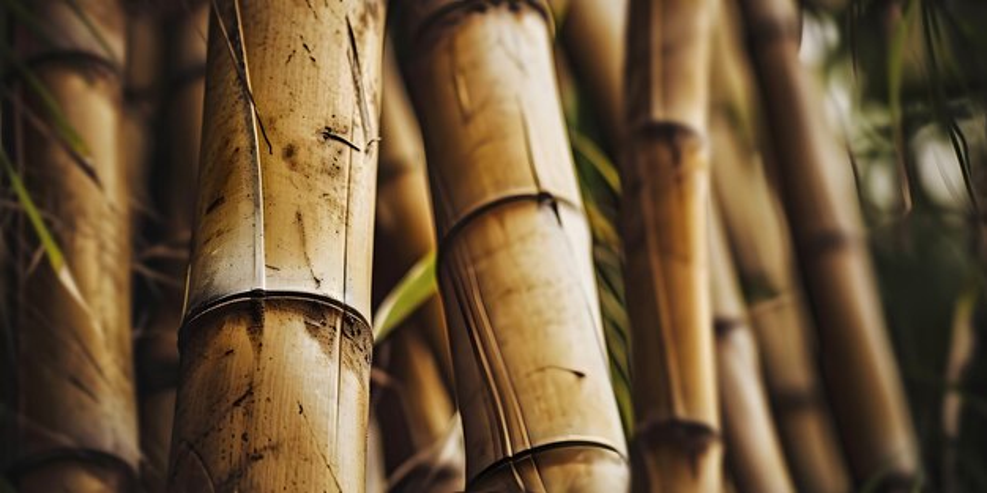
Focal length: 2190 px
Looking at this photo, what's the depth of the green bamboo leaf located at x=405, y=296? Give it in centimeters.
131.1 cm
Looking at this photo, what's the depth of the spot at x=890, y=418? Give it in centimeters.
159.2 cm
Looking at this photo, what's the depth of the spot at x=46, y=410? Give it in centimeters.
127.2 cm
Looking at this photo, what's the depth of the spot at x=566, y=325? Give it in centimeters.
113.9 cm
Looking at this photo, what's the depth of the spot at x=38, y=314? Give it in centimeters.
130.3 cm
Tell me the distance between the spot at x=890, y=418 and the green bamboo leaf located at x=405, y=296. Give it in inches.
17.8 in
